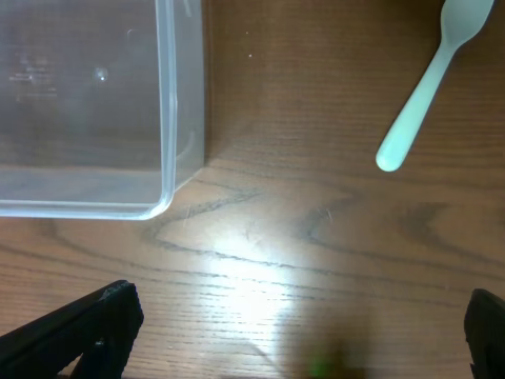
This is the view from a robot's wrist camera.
1. How far left or right should I steer the arm to line up with the mint-green plastic spoon at (459, 16)?
right 117 millimetres
2. Robot, how far forward along the tool axis is the container at (84, 73) from your fingertips?
approximately 219 millimetres
3. By how much, and which way, is the container at (84, 73) off to the side of the gripper?
left 177 millimetres
4. How much further along its pointing direction must the tool tip go to reach the level of the mint-green plastic spoon at (459, 16)?
approximately 208 millimetres
